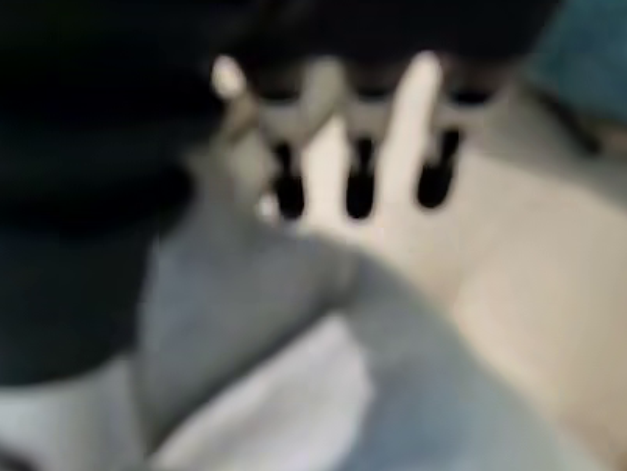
- Is the point at 16,164 nearer than 1.1 inches to the camera or not?
A) Yes
B) No
- B
- Distance from camera to the point at 181,276: does it exceed 6 inches?
A) No
B) Yes
- A
- If I'm looking through this camera, how far away is the point at 240,245?
A) 2 inches
B) 4 inches
- B
- Which is the far one, the point at 198,128 or the point at 373,353?
A) the point at 198,128
B) the point at 373,353
- B
